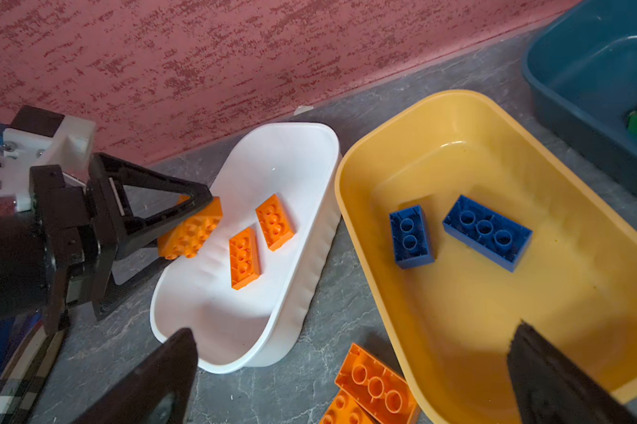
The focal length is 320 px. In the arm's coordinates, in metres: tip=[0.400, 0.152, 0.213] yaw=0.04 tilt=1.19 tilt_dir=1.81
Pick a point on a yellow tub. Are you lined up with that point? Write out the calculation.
Yellow tub: pixel (540, 307)
Going straight down, the gripper lands at: (463, 401)
Error right in the image: about 0.067 m
Error up in the image: about 0.053 m
Image right, in the arm's axes = (cos(yaw), sin(yaw)) = (cos(0.04), sin(0.04)) = (0.999, 0.040)
Image up, in the arm's axes = (-sin(yaw), cos(yaw)) = (-0.040, 0.999)
Move = error right * image right + error up * image up = 0.067 * (0.999, 0.040) + 0.053 * (-0.040, 0.999) = (0.065, 0.056) m
New position = tip + move = (0.400, 0.152) + (0.065, 0.056) = (0.465, 0.208) m
Length of the move = sqrt(0.065^2 + 0.056^2) = 0.086 m
Lined up (within 0.02 m)? 0.086 >= 0.02, so no
